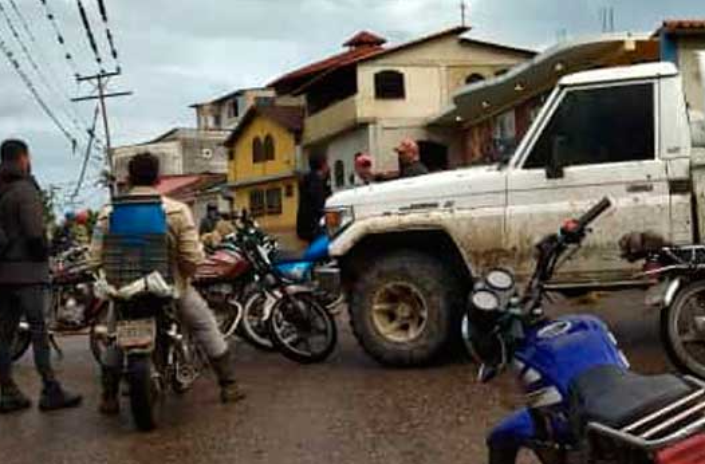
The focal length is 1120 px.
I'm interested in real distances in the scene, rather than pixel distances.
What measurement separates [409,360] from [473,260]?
0.87 meters

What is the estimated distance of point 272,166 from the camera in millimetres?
51107

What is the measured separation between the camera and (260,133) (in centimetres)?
5210

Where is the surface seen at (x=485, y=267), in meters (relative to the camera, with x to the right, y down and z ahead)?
(0.97, 0.26, 8.09)

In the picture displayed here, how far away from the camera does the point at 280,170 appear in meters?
50.4

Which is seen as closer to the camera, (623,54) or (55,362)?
(55,362)

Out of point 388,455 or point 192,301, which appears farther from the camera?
point 192,301

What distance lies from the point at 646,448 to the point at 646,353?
5.29 metres

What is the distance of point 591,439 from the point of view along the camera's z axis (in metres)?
3.08

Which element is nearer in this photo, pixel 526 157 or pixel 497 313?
pixel 497 313

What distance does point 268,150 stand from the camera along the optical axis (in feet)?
170

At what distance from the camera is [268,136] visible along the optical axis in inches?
2024

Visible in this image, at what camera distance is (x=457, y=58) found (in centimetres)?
4172

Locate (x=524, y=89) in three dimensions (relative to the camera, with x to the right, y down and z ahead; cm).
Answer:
(415, -344, 2670)

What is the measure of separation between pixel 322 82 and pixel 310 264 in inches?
1422

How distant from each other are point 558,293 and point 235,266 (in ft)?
8.80

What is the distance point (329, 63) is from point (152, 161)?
1607 inches

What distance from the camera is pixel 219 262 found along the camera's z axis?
919 centimetres

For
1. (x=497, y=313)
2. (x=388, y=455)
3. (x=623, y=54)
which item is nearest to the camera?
(x=497, y=313)

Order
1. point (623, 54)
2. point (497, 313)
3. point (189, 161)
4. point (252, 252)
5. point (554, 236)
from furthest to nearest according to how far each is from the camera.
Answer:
1. point (189, 161)
2. point (623, 54)
3. point (252, 252)
4. point (554, 236)
5. point (497, 313)

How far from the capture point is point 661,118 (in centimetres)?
789

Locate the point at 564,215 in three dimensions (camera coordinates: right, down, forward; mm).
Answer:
(1532, -121, 7983)

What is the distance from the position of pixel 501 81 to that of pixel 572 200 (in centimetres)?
1871
